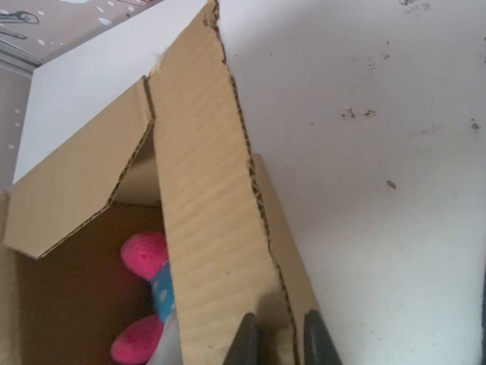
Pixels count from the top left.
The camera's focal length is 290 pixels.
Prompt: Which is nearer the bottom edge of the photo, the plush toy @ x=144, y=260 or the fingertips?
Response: the fingertips

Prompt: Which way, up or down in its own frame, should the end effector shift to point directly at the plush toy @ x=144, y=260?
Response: down

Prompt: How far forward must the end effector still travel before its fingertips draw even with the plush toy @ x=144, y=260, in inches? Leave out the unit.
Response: 4.7

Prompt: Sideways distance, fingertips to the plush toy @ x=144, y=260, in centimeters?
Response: 11.2 to the left

